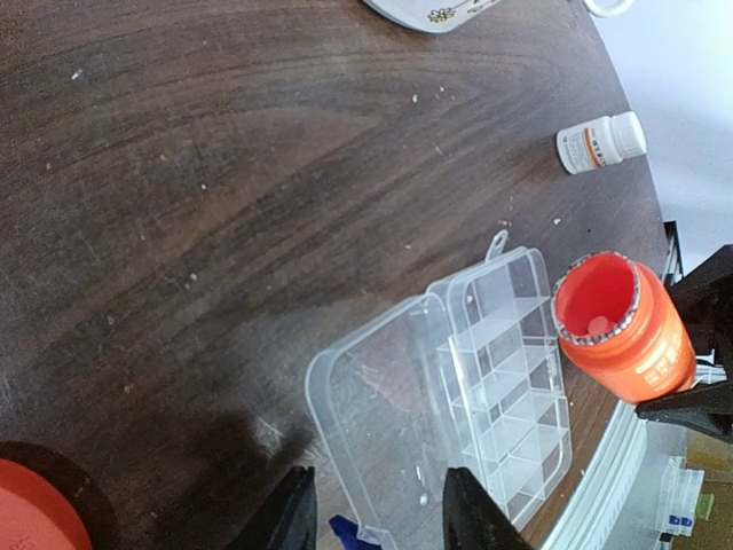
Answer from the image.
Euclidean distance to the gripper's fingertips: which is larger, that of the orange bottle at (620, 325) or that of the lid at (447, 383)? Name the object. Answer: orange bottle
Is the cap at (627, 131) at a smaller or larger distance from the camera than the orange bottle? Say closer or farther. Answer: farther
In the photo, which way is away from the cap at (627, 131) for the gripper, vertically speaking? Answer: down
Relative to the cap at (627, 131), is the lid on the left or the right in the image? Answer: left
